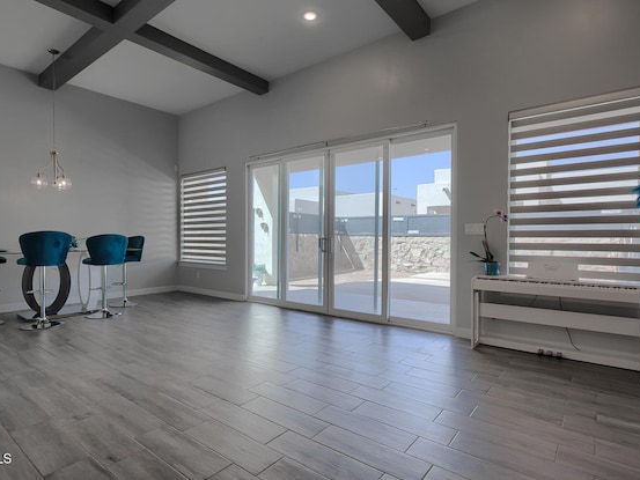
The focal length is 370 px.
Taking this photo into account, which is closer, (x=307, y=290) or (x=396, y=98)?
(x=396, y=98)

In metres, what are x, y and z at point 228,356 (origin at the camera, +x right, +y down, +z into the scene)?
(-0.84, 1.07, 3.31)

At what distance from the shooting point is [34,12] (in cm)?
384

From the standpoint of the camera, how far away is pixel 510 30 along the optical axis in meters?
3.73

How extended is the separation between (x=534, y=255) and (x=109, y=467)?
3843mm

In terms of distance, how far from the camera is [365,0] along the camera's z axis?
12.5 ft

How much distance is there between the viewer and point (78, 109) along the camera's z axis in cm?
579

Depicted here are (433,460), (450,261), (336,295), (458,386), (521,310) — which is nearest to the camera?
(433,460)

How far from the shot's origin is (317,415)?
224cm

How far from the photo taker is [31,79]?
17.4ft

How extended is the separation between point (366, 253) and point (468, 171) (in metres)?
1.58

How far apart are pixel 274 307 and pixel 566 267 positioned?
3.81 meters

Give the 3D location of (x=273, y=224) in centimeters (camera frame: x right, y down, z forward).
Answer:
(-76, -24, 589)

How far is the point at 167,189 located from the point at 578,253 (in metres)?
6.63

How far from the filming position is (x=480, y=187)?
3.92 m

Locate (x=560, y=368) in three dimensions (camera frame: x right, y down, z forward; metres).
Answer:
(2.01, 1.08, 3.16)

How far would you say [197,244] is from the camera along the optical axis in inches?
275

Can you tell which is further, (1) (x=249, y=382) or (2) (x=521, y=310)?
(2) (x=521, y=310)

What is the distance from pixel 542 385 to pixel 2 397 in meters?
3.80

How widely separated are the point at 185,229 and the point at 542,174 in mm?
6037

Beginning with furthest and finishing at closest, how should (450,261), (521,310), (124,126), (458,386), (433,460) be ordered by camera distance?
1. (124,126)
2. (450,261)
3. (521,310)
4. (458,386)
5. (433,460)

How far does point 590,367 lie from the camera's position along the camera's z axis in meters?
3.20
